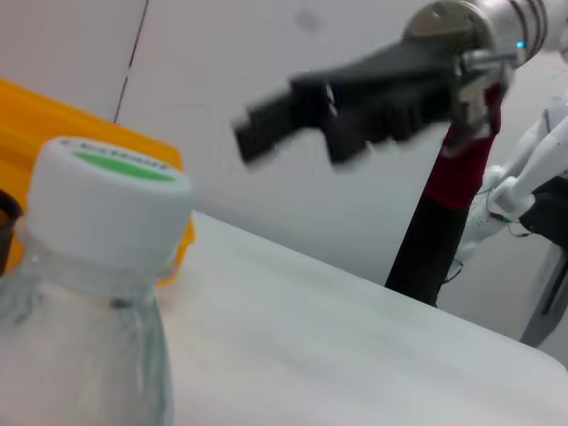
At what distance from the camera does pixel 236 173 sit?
0.827 metres

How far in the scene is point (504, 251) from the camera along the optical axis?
1.998 meters

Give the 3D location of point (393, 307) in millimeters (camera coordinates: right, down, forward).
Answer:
(117, 102, 709)

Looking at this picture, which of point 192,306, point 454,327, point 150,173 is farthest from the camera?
point 454,327

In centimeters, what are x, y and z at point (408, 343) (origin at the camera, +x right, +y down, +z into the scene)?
(11.6, 12.2, 61.9)

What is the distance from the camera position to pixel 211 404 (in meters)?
0.400

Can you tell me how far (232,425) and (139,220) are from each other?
29.0 cm

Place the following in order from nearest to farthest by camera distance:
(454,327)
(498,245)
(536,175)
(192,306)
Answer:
(192,306) < (454,327) < (536,175) < (498,245)

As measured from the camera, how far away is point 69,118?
506 millimetres

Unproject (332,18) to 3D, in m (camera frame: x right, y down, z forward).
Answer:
(0.056, -0.225, 0.773)

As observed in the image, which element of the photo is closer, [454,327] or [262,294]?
[262,294]

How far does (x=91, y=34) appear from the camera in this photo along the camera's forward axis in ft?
2.433

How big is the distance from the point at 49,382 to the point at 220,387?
0.308 m

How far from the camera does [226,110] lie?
0.813 metres

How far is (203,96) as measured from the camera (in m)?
0.813

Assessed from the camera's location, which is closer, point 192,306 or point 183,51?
point 192,306

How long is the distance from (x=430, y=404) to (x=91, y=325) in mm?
425

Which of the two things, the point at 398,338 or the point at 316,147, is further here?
the point at 316,147

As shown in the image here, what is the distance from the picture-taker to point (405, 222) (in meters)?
0.803

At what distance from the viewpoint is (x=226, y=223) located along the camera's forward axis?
2.765 ft

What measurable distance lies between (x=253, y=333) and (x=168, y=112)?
0.393 m

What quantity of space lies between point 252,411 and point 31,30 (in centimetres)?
46.2

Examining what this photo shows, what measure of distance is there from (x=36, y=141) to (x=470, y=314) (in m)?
1.846
